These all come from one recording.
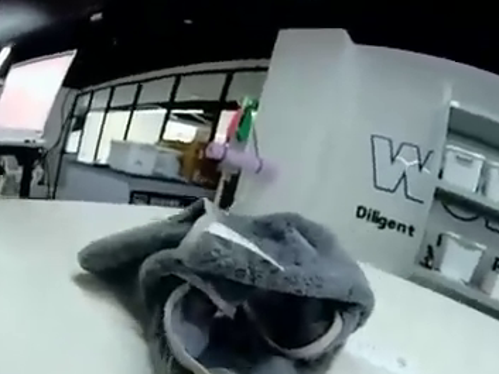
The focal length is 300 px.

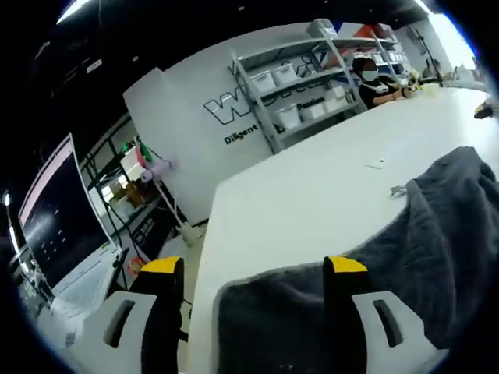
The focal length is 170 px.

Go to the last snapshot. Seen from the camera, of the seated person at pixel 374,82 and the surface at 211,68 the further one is the surface at 211,68.
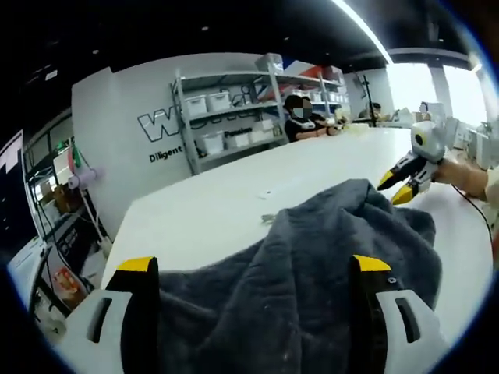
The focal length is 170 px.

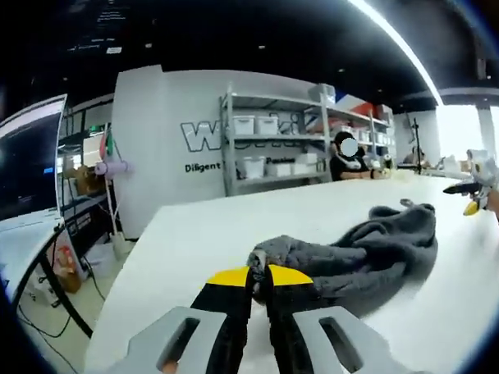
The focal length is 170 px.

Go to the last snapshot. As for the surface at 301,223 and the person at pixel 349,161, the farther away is the person at pixel 349,161.
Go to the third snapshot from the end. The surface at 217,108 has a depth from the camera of 2.28 metres.
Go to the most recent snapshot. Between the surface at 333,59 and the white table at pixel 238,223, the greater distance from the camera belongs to the surface at 333,59.
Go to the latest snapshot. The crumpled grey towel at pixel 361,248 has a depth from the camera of 0.22 metres.
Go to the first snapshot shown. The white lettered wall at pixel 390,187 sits 2.36 metres from the camera.
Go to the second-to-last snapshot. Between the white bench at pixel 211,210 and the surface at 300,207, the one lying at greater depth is the white bench at pixel 211,210.
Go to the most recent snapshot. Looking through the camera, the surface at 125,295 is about 0.19 metres away.
